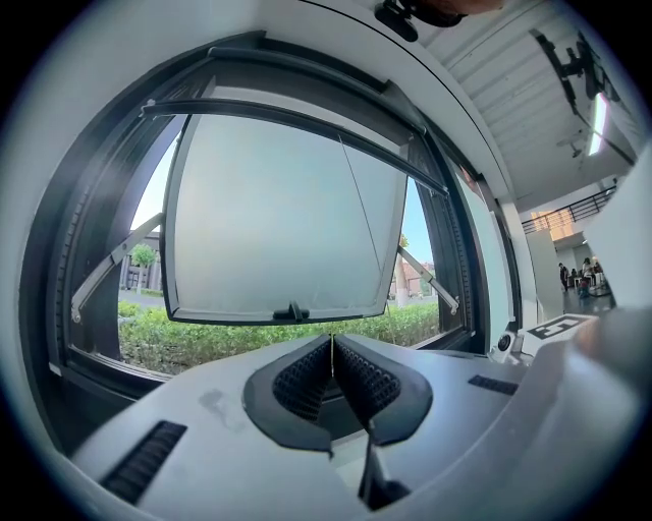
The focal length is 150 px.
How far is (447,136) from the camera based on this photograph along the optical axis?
3.330 feet

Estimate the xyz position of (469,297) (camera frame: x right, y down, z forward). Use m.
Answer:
(0.382, 0.103, 0.330)

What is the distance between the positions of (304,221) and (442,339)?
476 millimetres

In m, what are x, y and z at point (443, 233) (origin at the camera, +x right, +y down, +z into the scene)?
(0.371, -0.086, 0.430)

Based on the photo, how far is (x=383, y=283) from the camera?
623 mm

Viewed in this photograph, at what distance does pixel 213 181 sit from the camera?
33.8cm

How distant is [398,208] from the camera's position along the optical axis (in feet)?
1.909

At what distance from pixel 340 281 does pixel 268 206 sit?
345 millimetres

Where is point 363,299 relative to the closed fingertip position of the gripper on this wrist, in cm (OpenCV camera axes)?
(12.9, 10.7, 49.1)

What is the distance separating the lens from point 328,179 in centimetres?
47.2

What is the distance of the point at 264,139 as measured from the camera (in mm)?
369

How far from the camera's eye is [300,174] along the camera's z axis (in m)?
0.432

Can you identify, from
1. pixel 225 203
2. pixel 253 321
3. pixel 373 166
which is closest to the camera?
pixel 225 203

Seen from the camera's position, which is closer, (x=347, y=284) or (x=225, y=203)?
(x=225, y=203)

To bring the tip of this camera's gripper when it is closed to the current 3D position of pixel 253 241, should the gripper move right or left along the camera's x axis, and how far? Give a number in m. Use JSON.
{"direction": "left", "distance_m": 0.225}

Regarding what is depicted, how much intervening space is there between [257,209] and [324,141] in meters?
0.316

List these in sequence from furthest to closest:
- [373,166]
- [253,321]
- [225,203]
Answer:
1. [373,166]
2. [253,321]
3. [225,203]

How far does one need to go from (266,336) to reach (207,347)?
439 millimetres

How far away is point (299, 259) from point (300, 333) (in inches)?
32.48

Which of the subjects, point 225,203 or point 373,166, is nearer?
point 225,203

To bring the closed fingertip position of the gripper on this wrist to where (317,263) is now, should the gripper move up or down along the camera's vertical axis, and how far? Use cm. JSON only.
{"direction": "up", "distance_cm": 4.3}

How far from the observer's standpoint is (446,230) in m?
0.416

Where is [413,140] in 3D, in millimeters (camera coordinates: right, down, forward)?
(349, -497, 500)

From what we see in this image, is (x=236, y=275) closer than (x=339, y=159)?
Yes

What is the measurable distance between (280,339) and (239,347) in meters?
0.299

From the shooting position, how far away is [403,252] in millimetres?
568

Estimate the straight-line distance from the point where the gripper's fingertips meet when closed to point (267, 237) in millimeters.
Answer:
388
